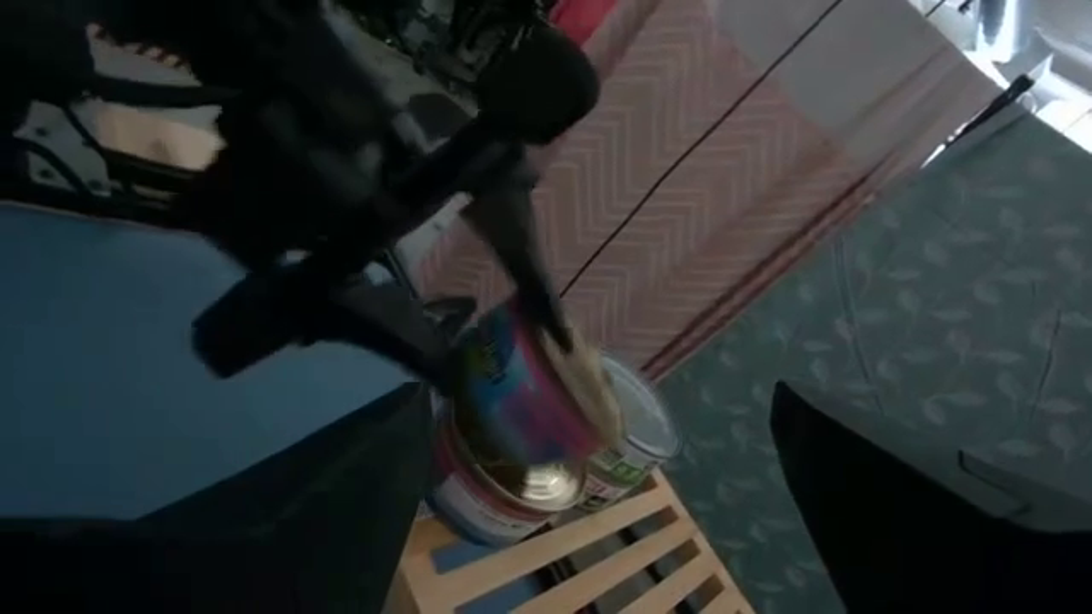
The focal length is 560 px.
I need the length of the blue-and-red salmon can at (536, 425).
Probably 6.9cm.
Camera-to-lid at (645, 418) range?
Approximately 34.6cm.
